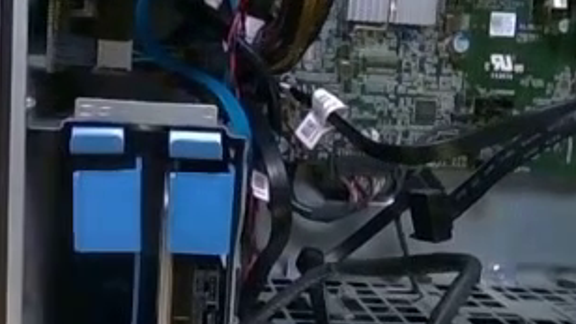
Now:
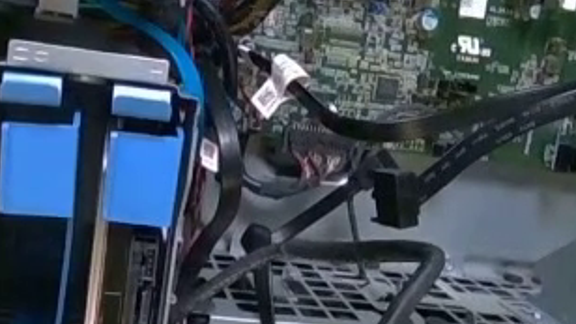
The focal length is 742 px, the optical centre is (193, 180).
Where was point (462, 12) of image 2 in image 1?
[492, 32]
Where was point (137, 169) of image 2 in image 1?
[195, 204]
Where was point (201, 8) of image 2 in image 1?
[242, 53]
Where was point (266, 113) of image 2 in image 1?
[310, 143]
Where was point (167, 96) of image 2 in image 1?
[218, 137]
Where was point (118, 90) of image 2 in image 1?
[174, 135]
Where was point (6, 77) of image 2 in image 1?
[75, 132]
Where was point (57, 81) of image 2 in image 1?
[119, 131]
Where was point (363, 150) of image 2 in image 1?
[407, 171]
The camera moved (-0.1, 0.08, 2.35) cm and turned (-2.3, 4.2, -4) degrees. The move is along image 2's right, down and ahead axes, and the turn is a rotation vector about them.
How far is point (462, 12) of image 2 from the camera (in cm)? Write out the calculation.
In image 1: (492, 32)
Lens distortion: small
With the camera's turn undone = (492, 32) rotated by (2.3, -4.2, 4) degrees = (443, 24)
Disparity in x = 443 - 462 = -19 px
Pixels from centre = 443 - 193 = 250 px
Depth = (focal length * move right - pixels from centre * move ahead) / disparity = (742 * (-0.1) - 250 * 2.35) / (-19) = (-74.2 - 587.5) / (-19) = -661.7 / (-19) = 34.8 cm
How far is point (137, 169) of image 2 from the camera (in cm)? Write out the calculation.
In image 1: (195, 204)
Lens distortion: small
With the camera's turn undone = (195, 204) rotated by (2.3, -4.2, 4) degrees = (140, 172)
Disparity in x = 140 - 137 = 3 px, too small to triangulate
Depth by eye: about 21.0 cm
